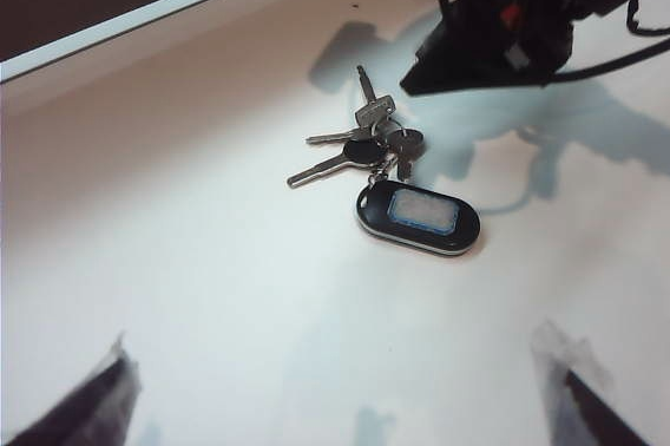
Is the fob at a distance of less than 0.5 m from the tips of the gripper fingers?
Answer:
Yep.
